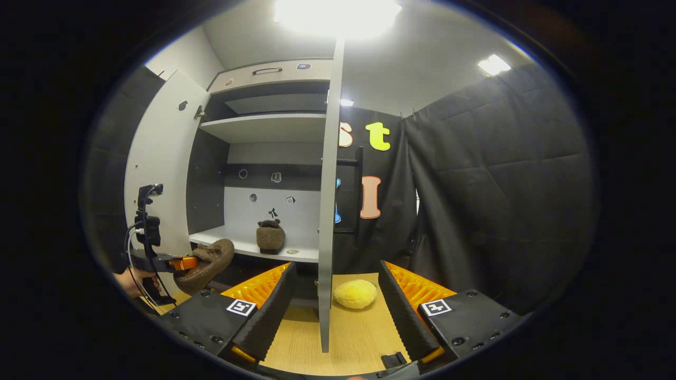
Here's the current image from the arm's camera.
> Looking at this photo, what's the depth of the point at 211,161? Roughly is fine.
21 in
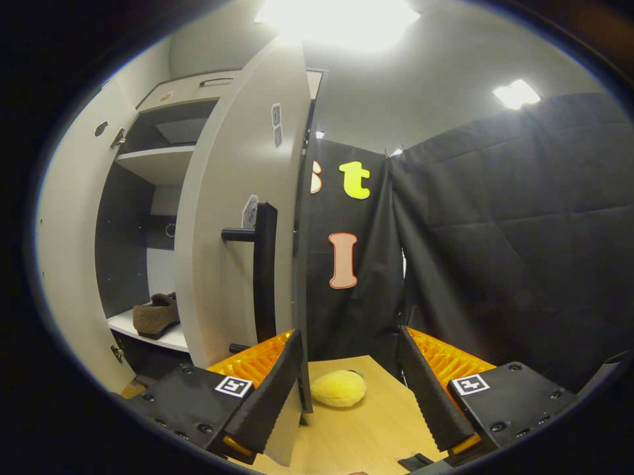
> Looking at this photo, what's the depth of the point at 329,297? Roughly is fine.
39 in
